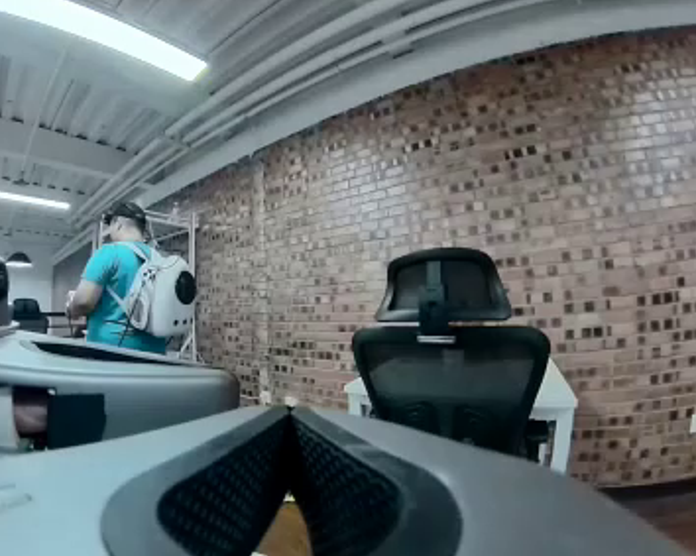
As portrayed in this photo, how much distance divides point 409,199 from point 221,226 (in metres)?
1.60

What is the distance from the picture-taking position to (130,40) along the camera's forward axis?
0.93m

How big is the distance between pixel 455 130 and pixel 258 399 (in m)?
2.25

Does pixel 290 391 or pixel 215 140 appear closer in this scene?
pixel 290 391

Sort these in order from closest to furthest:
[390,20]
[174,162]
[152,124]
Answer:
[390,20] < [152,124] < [174,162]

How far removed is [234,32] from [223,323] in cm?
223.5

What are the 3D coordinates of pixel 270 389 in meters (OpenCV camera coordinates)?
(-0.552, 0.836, 2.079)

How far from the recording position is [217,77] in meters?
1.93

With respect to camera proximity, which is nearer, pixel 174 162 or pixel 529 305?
pixel 529 305

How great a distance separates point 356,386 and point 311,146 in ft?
5.27

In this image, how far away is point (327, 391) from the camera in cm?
186.5

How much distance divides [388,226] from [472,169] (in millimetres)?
557

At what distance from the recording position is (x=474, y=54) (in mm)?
1460

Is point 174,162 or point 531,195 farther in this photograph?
point 174,162

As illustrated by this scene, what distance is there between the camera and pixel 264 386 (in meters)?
2.10

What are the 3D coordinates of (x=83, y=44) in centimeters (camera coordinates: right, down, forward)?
(-166.5, -153.9, 111.9)

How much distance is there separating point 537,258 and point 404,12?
162.3cm

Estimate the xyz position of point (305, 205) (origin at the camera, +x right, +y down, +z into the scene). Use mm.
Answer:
(-282, -498, 1975)

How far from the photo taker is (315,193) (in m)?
1.94

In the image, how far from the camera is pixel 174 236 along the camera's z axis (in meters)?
2.61

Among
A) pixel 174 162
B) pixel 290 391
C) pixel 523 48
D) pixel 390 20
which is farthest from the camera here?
pixel 174 162

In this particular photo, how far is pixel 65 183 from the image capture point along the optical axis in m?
2.88

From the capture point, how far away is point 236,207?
2281 mm
